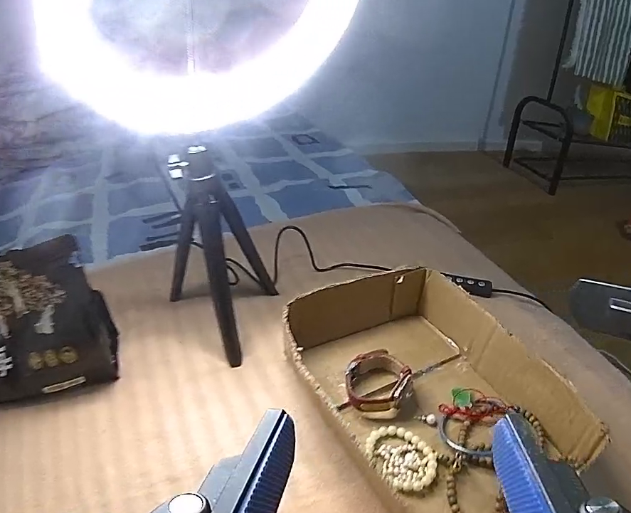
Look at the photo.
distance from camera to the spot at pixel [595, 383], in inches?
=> Depth: 14.9 inches.
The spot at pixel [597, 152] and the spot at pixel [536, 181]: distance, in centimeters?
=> Estimated: 84.6 centimeters.
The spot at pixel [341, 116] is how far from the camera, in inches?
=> 69.7 inches from the camera.
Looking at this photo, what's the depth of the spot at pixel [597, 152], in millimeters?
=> Its depth is about 2189 millimeters.
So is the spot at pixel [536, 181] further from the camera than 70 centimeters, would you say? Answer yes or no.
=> yes
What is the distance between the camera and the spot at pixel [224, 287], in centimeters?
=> Maybe 40.5 centimeters.
